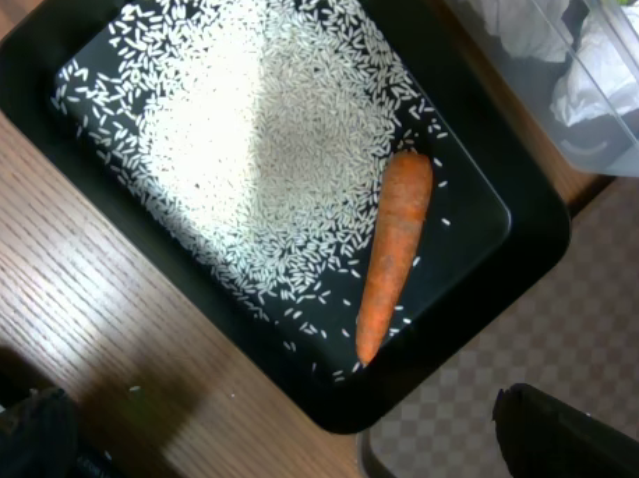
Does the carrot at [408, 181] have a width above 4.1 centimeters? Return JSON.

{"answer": false}

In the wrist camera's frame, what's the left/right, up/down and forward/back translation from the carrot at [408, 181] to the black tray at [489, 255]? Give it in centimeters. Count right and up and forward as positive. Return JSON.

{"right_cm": 6.4, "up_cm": -4.1, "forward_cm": 4.3}

